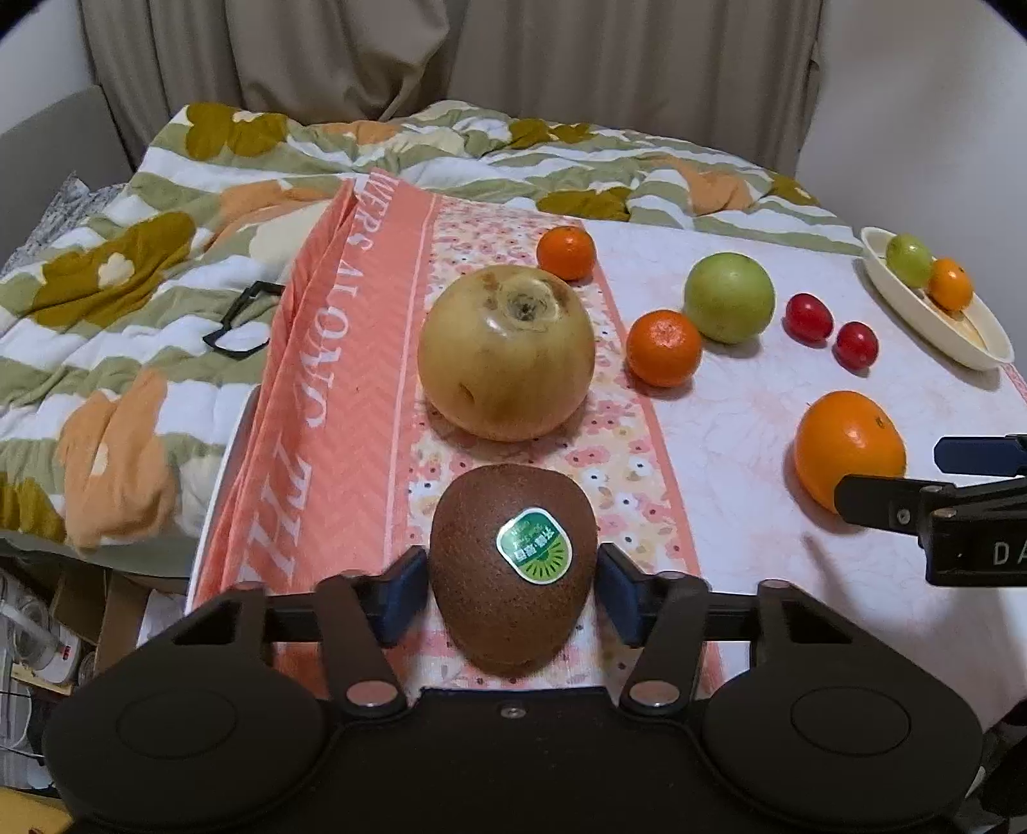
To line the green apple up vertically with the brown kiwi in the picture, must the green apple slide to the right? no
Suppose the big yellow pear-like fruit @ (x=506, y=353) is pushed on its right side, camera view. Does it slide toward the green apple? no
If each half of the frame held a separate inventory, which half's inventory, left or right, would be missing the pink flowered cloth @ (x=359, y=398)? right
After turning the picture upside down, would the green apple end up nearer the top edge than the brown kiwi? no
